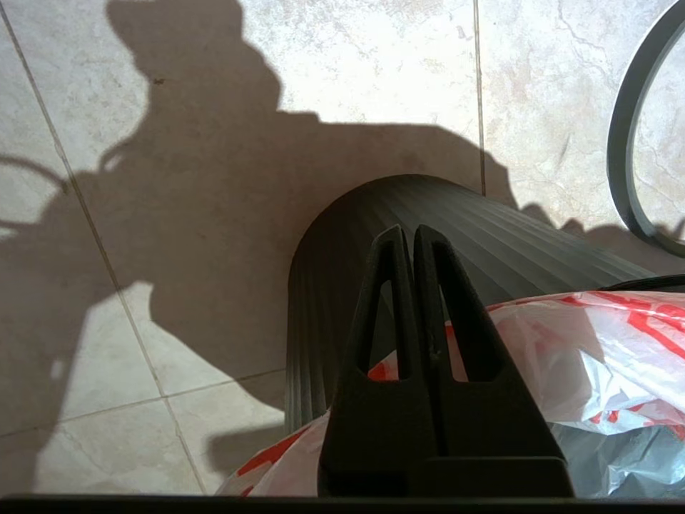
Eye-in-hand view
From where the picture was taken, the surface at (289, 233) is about 375mm away.
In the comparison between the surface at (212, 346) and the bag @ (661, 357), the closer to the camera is the bag @ (661, 357).
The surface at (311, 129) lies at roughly 347mm from the camera.
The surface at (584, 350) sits 119mm from the camera.
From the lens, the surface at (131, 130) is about 329mm away.
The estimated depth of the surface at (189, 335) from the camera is 396mm.
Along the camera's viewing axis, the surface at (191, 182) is 349mm out.
